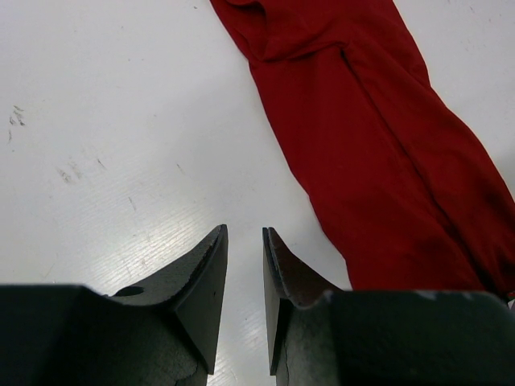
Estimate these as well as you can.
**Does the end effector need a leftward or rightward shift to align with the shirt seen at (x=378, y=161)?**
right

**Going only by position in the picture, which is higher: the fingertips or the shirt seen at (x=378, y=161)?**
the shirt seen at (x=378, y=161)

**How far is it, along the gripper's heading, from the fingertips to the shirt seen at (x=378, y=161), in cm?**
18.1

